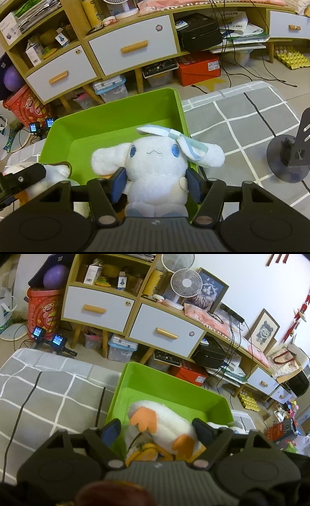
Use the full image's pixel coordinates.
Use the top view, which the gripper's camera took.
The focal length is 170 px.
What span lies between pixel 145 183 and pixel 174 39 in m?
0.714

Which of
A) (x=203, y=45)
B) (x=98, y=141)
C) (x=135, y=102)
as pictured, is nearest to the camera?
(x=135, y=102)

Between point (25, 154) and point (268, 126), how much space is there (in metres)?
0.576

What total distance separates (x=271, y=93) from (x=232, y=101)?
0.326 ft

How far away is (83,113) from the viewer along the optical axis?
0.289 meters

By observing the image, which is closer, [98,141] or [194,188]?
[194,188]

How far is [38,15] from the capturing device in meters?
0.441

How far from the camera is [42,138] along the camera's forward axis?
0.844 meters

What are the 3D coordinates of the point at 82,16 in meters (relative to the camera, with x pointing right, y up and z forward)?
(-0.363, 0.559, 0.643)

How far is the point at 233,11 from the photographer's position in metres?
0.680

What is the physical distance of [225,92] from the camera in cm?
31.8

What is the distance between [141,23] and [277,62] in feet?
3.018

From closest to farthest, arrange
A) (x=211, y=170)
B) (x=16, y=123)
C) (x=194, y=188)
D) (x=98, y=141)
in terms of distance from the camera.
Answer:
(x=194, y=188) < (x=211, y=170) < (x=98, y=141) < (x=16, y=123)

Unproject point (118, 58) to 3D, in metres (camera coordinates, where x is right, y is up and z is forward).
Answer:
(-0.164, 0.312, 0.701)

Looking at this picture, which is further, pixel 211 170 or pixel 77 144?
pixel 77 144

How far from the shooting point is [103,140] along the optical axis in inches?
12.31

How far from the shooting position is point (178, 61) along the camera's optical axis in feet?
2.661

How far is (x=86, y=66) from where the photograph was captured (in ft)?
2.291

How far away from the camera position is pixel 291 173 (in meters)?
0.175

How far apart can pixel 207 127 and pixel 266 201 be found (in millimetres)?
213

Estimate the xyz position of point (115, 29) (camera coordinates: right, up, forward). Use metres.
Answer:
(-0.168, 0.410, 0.604)

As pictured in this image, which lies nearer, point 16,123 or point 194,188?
point 194,188

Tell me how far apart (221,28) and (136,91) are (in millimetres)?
587
